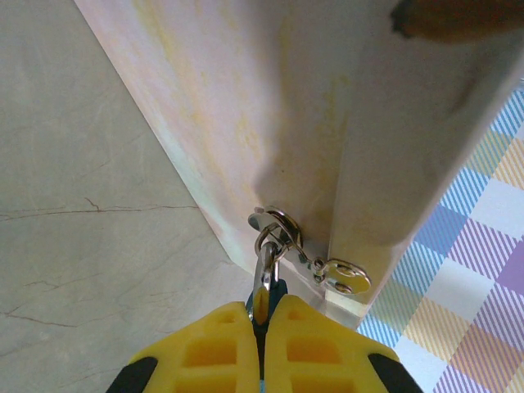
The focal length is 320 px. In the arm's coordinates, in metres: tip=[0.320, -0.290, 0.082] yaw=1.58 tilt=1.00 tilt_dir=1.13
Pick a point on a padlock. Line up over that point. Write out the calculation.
Padlock: at (264, 266)
Where the gripper would land: (122, 223)
Offset right in the picture ~ 0.007 m
Offset up in the picture ~ 0.016 m, ignoring height (the point only appears below the landing spot because of the viewpoint)
Picture right, in the arm's axes = (cos(yaw), sin(yaw)) = (cos(1.58), sin(1.58)) = (-0.009, 1.000)
Picture up, in the arm's axes = (-sin(yaw), cos(yaw)) = (-1.000, -0.009)
Move = offset right * picture right + offset up * picture up = 0.007 * (-0.009, 1.000) + 0.016 * (-1.000, -0.009) = (-0.016, 0.007) m
Target = tip + move = (0.320, -0.290) + (-0.016, 0.007) = (0.304, -0.283) m
Distance to move = sqrt((-0.016)**2 + 0.007**2) = 0.017 m
Lined up before the move (within 0.02 m)? 0.017 < 0.02, so yes
